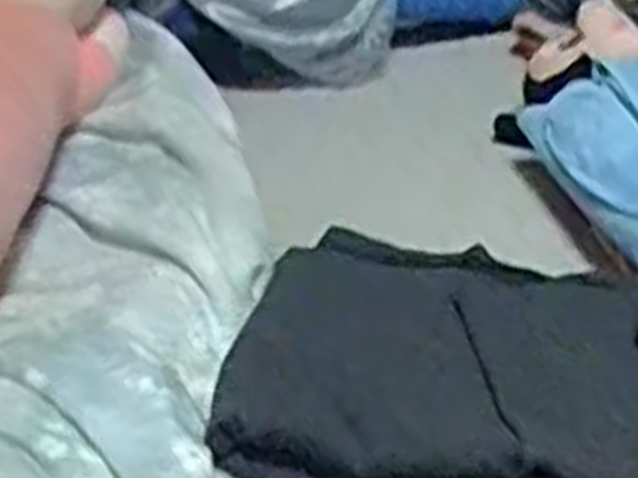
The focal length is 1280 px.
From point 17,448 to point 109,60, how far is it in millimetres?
427

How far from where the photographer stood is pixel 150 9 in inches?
46.47

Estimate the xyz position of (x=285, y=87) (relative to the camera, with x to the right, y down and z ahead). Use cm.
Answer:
(-3.0, -14.2, 121.4)

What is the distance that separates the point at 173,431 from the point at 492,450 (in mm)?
192

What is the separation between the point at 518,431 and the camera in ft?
2.441

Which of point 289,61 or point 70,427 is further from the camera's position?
point 289,61

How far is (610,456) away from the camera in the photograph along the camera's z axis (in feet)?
2.483

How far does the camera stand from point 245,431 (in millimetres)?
780

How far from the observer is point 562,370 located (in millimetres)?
791

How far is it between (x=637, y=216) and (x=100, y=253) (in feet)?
1.258

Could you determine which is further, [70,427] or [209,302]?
[209,302]

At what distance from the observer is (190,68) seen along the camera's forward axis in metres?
1.129

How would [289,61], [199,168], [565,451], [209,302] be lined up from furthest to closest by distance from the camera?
[289,61] > [199,168] > [209,302] > [565,451]

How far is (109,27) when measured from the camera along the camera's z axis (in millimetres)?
1131

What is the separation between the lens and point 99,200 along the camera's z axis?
97.1 centimetres

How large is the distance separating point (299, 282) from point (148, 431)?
0.607 ft

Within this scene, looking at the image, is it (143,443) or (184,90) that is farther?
(184,90)

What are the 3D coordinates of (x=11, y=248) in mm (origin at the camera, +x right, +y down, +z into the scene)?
(-215, 7, 921)

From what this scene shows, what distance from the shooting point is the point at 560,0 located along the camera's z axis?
1.215 meters

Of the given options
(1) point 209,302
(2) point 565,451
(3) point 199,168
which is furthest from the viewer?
(3) point 199,168

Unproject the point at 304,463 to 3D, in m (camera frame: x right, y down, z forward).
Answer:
(-0.009, 0.134, 0.765)

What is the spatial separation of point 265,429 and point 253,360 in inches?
3.19

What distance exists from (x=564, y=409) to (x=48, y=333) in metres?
0.348
